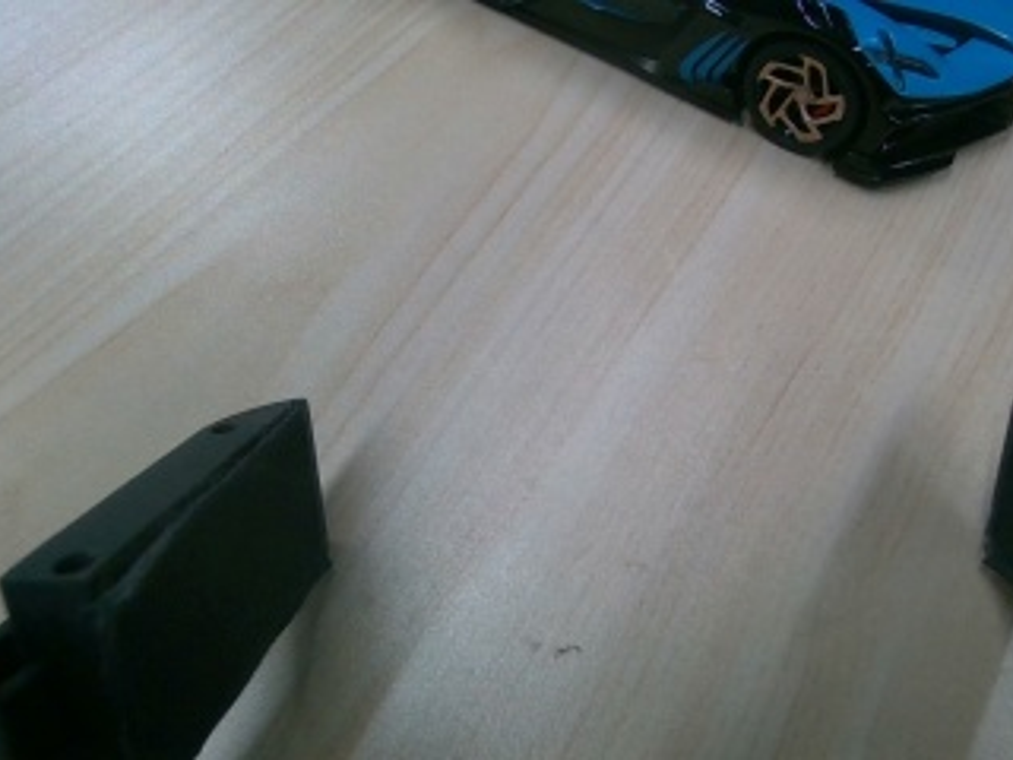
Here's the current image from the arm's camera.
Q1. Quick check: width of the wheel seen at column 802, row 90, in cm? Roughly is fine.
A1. Around 2 centimetres

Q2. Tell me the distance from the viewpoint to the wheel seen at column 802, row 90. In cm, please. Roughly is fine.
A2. Around 12 centimetres

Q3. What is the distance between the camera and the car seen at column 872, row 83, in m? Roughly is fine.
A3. Around 0.11 metres

